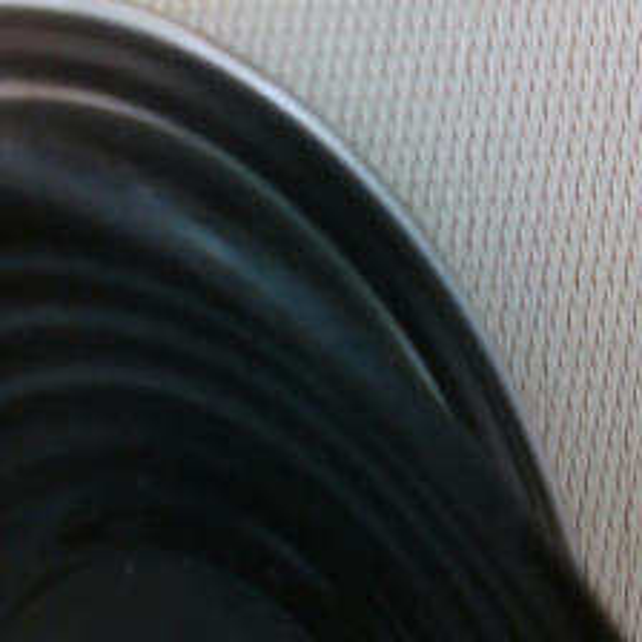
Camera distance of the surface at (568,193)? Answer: The surface at (568,193) sits about 11.7cm away.
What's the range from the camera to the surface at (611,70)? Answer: It's roughly 11.5cm from the lens.
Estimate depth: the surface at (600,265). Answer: Somewhere near 11.7cm.
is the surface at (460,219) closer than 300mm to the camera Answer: Yes
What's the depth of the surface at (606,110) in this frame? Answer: 11.6cm, roughly.
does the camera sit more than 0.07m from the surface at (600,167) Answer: Yes
